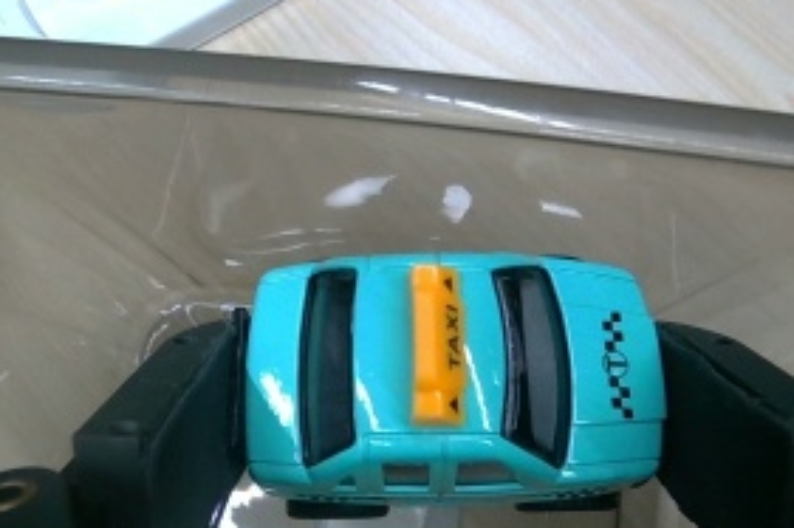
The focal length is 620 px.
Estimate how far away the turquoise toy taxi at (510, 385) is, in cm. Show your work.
True span ≈ 5.8 cm
Edge pixels: (250, 385), (662, 385)
Span in the image = 662 − 250 = 412 px
Depth = focal length × true span / span in the image = 620 × 5.8 / 412 = 8.7 cm
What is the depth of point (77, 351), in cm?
23.2
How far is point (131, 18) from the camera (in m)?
0.24
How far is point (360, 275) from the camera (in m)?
0.09
